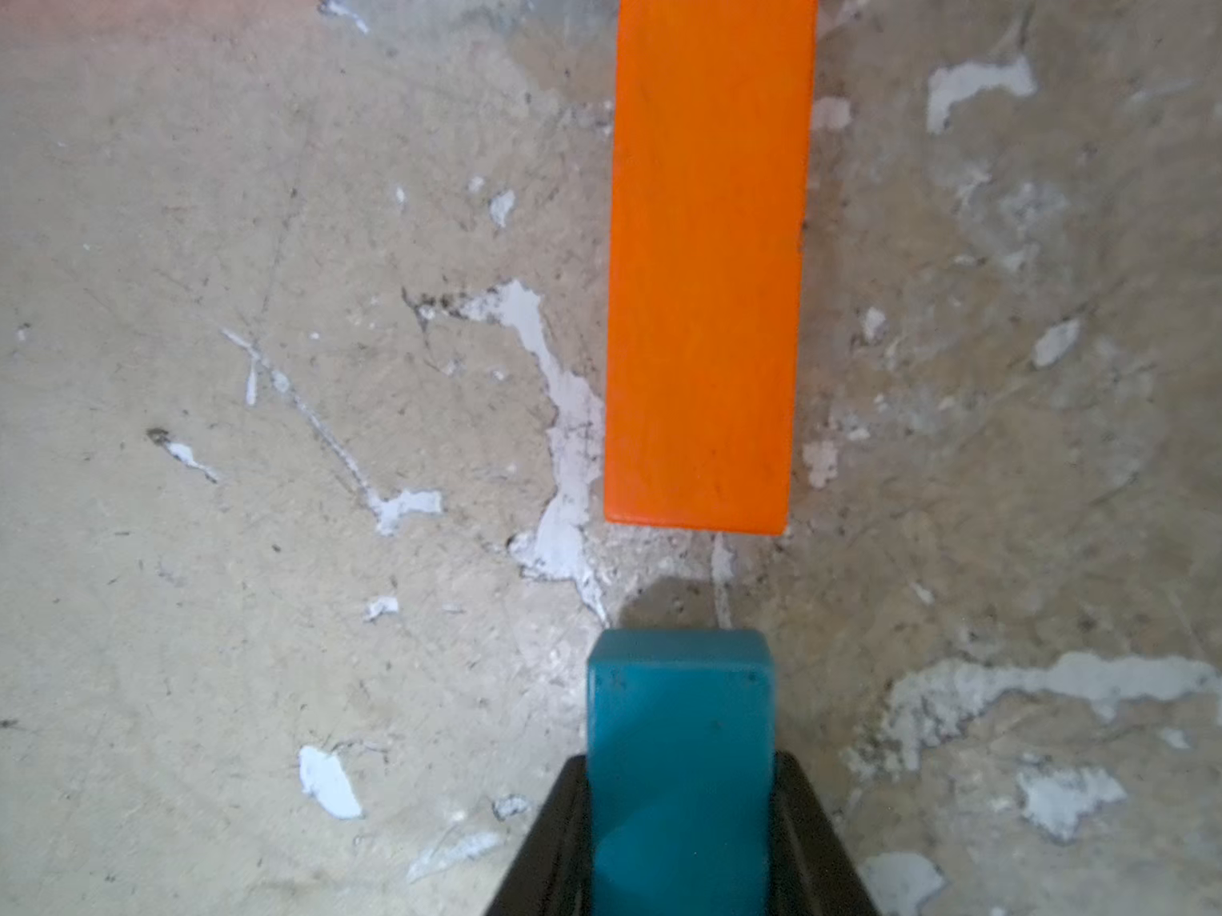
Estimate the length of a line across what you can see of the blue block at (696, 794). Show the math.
Real size ~ 2.8 cm
Edge pixels: (590, 794), (769, 794)
Size in the image = 769 - 590 = 179 px
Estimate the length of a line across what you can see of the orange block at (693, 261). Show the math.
Real size ~ 2.8 cm
Edge pixels: (610, 257), (800, 267)
Size in the image = sqrt((800 - 610)**2 + (267 - 257)**2) = 190 px
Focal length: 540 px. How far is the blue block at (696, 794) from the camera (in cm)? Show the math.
Distance = focal length * real size / size in the image = 540 * 2.8 / 179 = 8.4 cm
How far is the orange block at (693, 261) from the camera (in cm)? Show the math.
Distance = focal length * real size / size in the image = 540 * 2.8 / 190 = 8.0 cm
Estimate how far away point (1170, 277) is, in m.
0.081
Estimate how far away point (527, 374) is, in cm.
10.1
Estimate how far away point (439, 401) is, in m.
0.104
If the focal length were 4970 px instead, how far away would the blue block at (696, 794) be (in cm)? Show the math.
Distance = focal length * real size / size in the image = 4970 * 2.8 / 179 = 77.7 cm
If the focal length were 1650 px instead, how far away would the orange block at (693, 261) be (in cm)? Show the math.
Distance = focal length * real size / size in the image = 1650 * 2.8 / 190 = 24.3 cm
